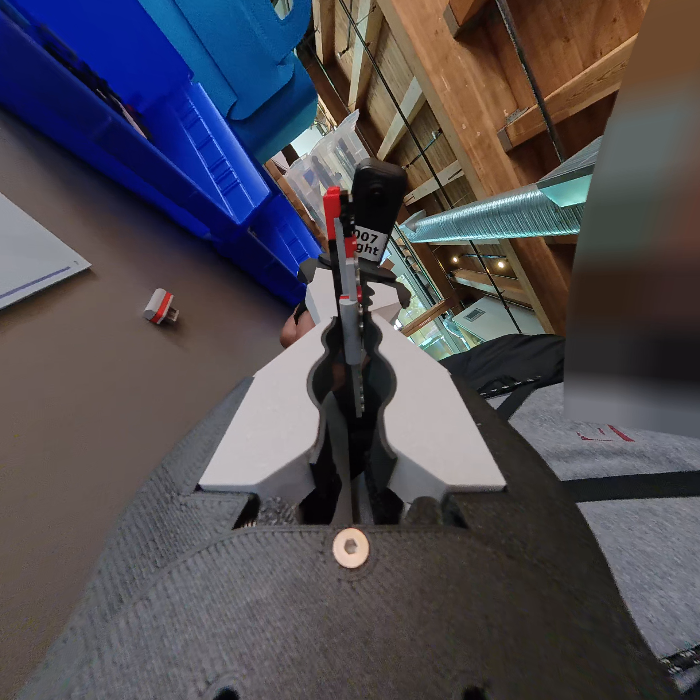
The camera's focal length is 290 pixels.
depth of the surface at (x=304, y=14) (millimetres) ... 461
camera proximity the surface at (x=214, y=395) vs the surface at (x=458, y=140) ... surface at (x=214, y=395)
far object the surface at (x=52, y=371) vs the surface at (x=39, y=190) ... surface at (x=39, y=190)
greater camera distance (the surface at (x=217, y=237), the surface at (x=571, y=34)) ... surface at (x=571, y=34)
